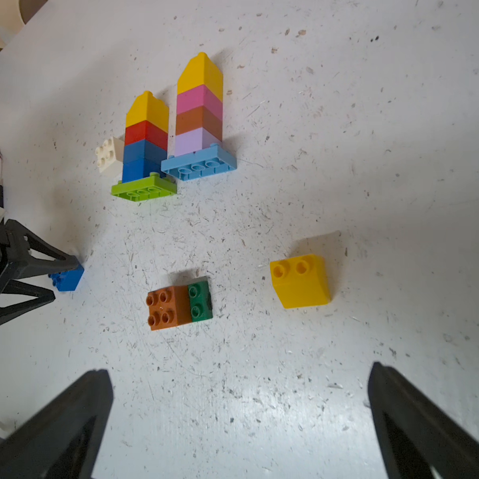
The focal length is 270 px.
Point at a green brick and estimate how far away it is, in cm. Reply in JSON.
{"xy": [200, 301], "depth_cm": 23.8}
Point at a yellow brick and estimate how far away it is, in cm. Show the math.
Pixel: (299, 275)
Endpoints: (295, 257), (304, 306)
Apparent span = sqrt((304 - 295)**2 + (306 - 257)**2) = 50 px
True span ~ 3.5 cm
Depth = focal length * true span / apparent span = 270 * 3.5 / 50 = 18.9 cm
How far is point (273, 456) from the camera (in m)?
0.200
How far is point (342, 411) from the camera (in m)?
0.182
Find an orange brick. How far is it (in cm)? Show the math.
Pixel: (169, 306)
Endpoints: (149, 310), (189, 304)
Apparent span = sqrt((189 - 149)**2 + (310 - 304)**2) = 40 px
True span ~ 3.6 cm
Depth = focal length * true span / apparent span = 270 * 3.6 / 40 = 24.3 cm
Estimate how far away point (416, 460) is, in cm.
7.4
